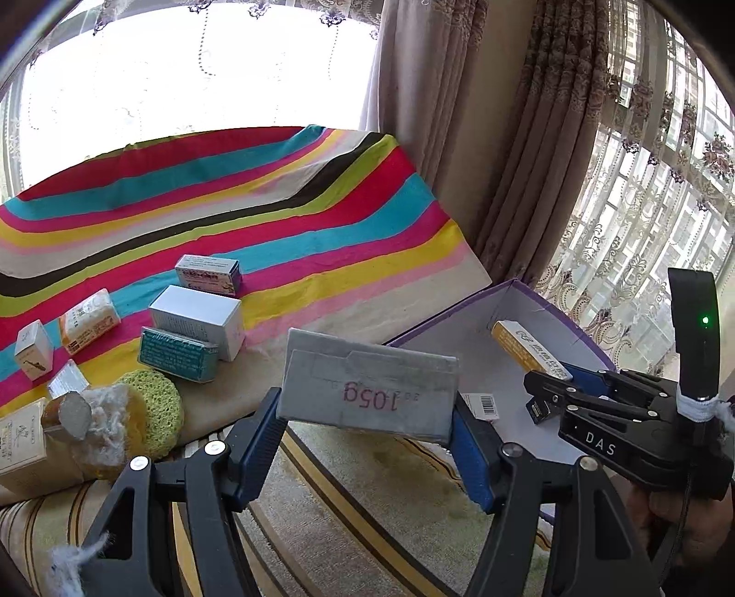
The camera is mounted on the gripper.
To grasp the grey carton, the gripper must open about 31 millimeters.
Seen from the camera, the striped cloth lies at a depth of 506 millimeters.
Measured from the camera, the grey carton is 98 millimeters away.
